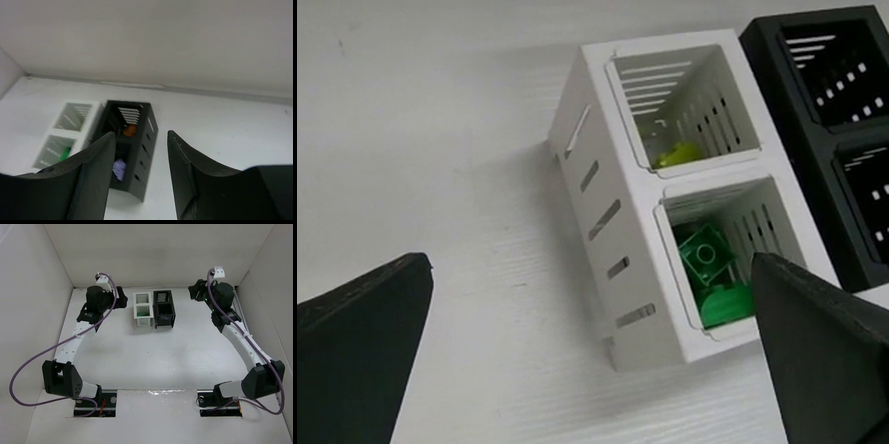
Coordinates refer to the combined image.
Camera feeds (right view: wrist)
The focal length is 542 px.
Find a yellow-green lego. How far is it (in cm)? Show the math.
Pixel: (673, 153)
Endpoints: (657, 158), (699, 148)
Apparent span = sqrt((699 - 657)^2 + (158 - 148)^2) = 43 px
Real span: about 3.1 cm
Depth = focal length * real span / apparent span = 542 * 3.1 / 43 = 39.1 cm
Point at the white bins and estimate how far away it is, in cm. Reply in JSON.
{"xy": [618, 225], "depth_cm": 32.1}
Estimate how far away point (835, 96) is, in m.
0.416
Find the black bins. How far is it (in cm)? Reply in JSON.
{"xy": [868, 143], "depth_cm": 34.7}
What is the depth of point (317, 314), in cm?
9.9
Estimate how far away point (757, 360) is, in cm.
41.7
